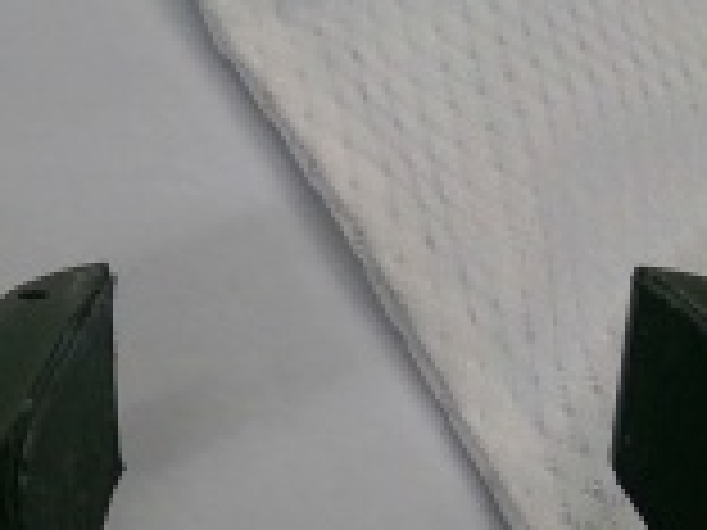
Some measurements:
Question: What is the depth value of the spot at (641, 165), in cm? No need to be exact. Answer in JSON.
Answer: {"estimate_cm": 19}

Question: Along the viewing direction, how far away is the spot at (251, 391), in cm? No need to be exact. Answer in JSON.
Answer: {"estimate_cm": 14}

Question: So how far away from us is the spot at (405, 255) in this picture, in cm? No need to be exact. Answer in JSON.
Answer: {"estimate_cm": 16}

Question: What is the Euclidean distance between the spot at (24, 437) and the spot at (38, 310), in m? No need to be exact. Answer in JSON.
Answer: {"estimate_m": 0.02}

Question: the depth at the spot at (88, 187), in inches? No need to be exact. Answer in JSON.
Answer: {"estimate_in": 6}

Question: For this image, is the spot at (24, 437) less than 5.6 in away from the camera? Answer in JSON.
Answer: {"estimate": true}

